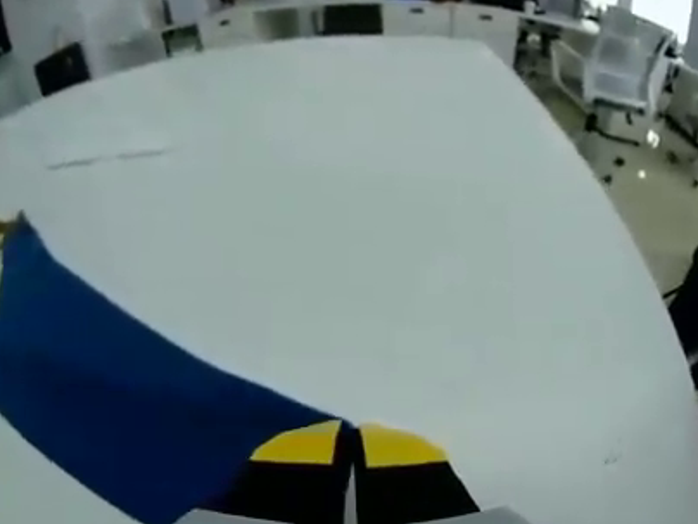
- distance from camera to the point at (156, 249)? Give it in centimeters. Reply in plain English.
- It's 26.3 centimeters away.
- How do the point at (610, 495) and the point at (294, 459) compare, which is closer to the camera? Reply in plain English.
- The point at (294, 459) is closer to the camera.
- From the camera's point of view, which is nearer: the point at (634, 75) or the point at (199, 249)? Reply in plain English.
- The point at (199, 249).
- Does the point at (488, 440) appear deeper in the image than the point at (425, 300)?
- No
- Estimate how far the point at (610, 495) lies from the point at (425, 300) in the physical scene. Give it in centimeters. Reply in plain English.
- approx 15.9 centimeters
